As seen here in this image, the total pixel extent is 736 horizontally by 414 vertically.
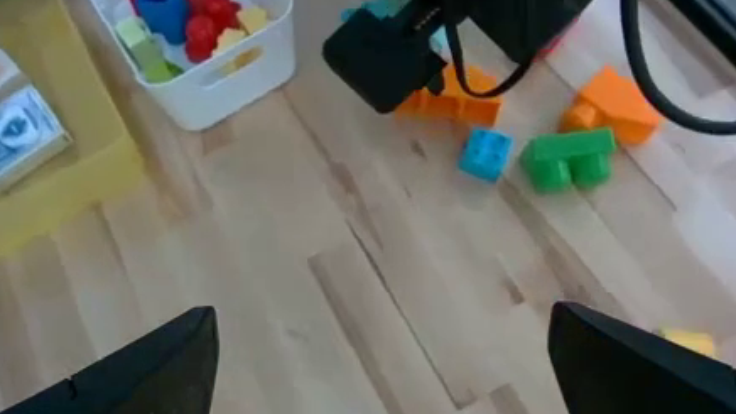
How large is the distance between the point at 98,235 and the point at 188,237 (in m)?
0.077

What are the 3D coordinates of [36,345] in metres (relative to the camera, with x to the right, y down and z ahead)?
(-0.260, 0.108, 0.412)

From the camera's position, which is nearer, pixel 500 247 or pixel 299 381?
pixel 299 381

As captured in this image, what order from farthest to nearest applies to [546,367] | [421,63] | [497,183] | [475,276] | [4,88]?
1. [4,88]
2. [497,183]
3. [475,276]
4. [546,367]
5. [421,63]

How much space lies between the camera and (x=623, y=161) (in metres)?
0.459

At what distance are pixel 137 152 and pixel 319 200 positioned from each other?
0.154 m

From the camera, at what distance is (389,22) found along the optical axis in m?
0.335

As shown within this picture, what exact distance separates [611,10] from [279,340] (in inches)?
16.46

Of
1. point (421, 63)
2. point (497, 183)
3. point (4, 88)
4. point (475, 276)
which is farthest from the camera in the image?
point (4, 88)

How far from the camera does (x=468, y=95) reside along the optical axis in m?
0.454

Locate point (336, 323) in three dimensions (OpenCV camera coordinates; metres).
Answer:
(-0.024, 0.089, 0.413)

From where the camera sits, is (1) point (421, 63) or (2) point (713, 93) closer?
(1) point (421, 63)

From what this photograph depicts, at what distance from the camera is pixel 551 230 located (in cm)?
43.8

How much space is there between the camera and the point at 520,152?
0.466 meters

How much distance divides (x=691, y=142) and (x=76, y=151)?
0.523m

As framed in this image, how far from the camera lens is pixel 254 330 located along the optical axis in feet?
1.355

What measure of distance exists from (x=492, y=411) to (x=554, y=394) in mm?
46

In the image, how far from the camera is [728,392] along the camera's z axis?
2.70 inches

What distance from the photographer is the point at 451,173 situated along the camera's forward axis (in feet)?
1.512

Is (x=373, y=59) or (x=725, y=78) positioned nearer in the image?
(x=373, y=59)

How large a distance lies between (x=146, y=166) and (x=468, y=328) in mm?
303

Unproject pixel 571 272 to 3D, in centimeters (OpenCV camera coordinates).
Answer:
(15.5, 5.1, 42.3)

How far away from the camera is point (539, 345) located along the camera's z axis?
1.319 feet
